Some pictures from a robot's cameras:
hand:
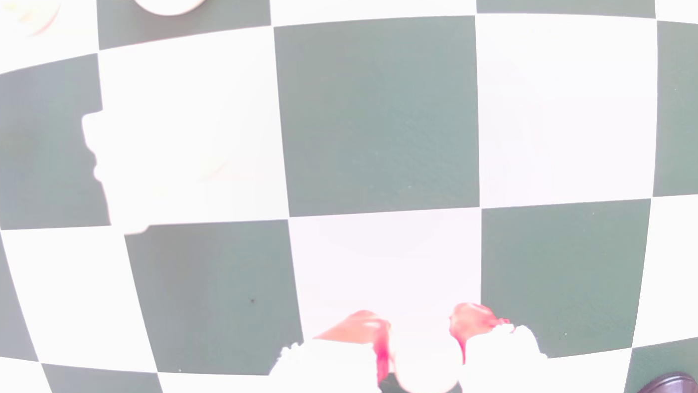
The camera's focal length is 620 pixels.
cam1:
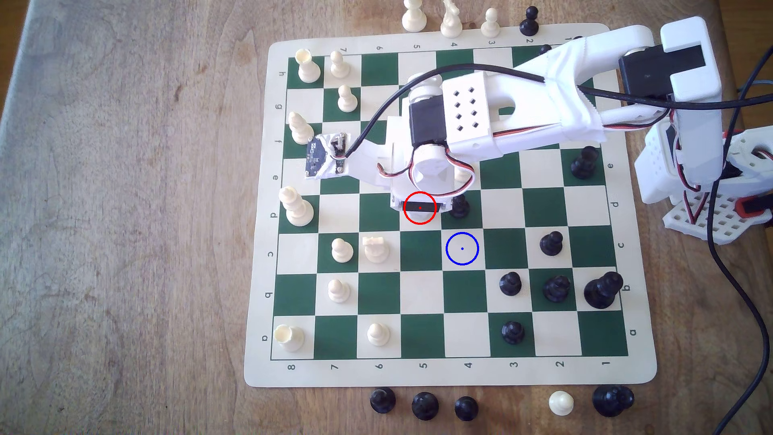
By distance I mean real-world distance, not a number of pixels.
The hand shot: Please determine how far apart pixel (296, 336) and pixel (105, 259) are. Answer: ~46 mm
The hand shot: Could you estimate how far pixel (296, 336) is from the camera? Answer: ~129 mm
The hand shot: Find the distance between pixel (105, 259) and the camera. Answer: ~126 mm
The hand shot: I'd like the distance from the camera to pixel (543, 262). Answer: ~121 mm
